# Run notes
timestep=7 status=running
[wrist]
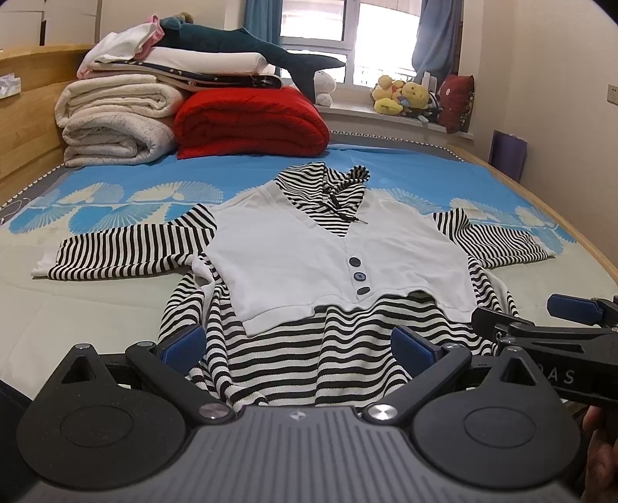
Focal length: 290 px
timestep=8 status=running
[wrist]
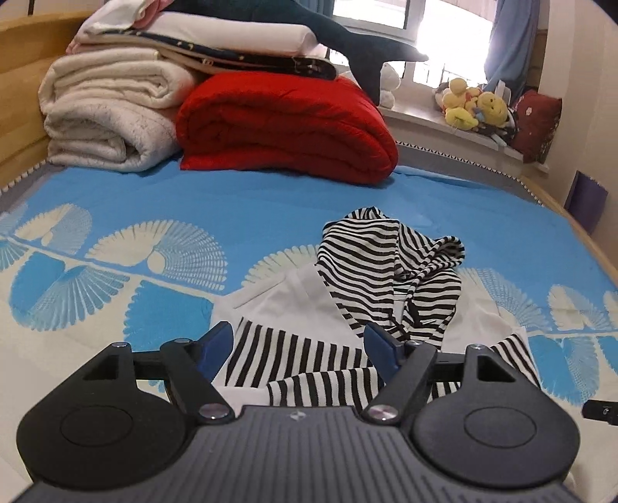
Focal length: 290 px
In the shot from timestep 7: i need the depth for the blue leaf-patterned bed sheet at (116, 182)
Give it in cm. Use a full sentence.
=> The depth of the blue leaf-patterned bed sheet at (116, 182) is 75.2 cm.
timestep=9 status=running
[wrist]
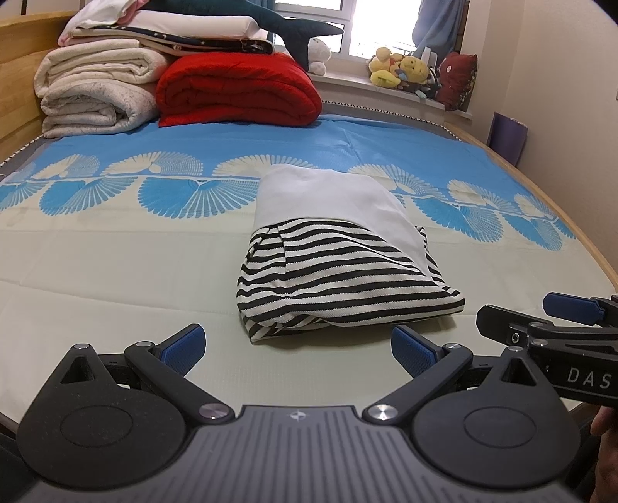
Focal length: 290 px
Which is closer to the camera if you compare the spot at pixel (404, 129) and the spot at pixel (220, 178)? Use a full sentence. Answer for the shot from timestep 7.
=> Comparing the spot at pixel (404, 129) and the spot at pixel (220, 178), the smaller distance from the camera belongs to the spot at pixel (220, 178).
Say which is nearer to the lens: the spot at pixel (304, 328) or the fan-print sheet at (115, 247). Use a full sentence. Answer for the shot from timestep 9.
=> Between the spot at pixel (304, 328) and the fan-print sheet at (115, 247), the one more in the foreground is the spot at pixel (304, 328).
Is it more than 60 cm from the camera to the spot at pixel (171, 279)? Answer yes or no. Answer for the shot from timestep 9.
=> No.
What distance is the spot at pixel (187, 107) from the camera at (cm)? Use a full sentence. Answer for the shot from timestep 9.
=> From the lens, the spot at pixel (187, 107) is about 79.6 cm away.
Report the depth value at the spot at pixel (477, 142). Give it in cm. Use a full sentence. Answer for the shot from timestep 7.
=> Along the camera's viewing axis, the spot at pixel (477, 142) is 135.5 cm out.
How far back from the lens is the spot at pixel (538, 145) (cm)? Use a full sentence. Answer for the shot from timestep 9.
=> In camera coordinates, the spot at pixel (538, 145) has a depth of 99.9 cm.
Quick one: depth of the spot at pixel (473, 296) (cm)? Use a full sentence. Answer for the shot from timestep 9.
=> From the lens, the spot at pixel (473, 296) is about 40.1 cm away.
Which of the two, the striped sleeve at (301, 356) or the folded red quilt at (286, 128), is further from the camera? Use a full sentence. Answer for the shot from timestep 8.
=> Of the striped sleeve at (301, 356) and the folded red quilt at (286, 128), the camera is farther from the folded red quilt.
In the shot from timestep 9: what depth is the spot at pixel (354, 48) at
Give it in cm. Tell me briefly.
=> The spot at pixel (354, 48) sits 172.1 cm from the camera.
